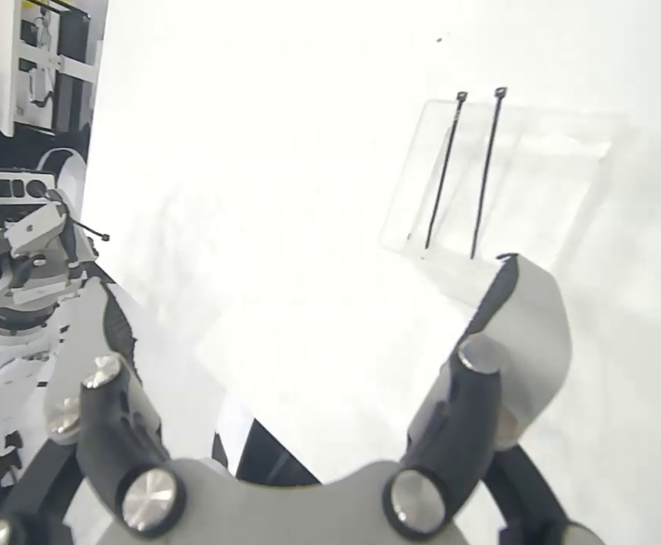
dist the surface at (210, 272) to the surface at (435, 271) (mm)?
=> About 251 mm.
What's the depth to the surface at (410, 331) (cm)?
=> Estimated at 26.2 cm.
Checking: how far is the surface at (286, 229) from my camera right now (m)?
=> 0.323 m.
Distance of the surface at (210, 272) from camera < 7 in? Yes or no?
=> no
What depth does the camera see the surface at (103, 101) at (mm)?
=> About 514 mm from the camera.
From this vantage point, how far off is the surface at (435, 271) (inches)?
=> Roughly 9.8 in from the viewpoint.
